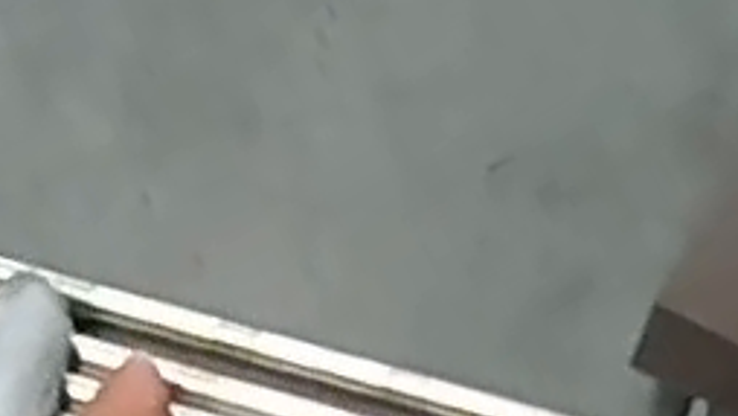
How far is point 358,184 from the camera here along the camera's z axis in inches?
13.58

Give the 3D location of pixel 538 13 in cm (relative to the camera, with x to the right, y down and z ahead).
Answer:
(3.7, -4.3, 36.1)

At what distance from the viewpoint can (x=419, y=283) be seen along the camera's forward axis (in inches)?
13.15

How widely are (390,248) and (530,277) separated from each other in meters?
0.029

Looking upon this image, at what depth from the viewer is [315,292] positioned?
1.091ft

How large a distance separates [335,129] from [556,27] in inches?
2.12

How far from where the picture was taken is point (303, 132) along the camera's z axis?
352 millimetres

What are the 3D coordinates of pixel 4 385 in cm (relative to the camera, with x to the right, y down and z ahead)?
(-6.7, 3.2, 30.6)

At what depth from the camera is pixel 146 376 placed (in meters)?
0.314

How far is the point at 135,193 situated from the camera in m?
0.346

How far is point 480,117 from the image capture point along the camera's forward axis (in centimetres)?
35.1

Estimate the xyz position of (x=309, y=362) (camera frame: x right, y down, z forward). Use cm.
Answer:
(-1.1, 3.0, 32.1)

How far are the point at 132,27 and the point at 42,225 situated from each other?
52 millimetres

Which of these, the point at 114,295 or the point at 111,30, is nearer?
the point at 114,295

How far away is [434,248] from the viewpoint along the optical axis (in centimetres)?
33.8

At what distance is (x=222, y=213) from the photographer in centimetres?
34.3

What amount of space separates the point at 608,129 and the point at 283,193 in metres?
0.070

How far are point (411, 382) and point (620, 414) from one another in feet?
0.135

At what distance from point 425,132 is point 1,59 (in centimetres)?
9.6
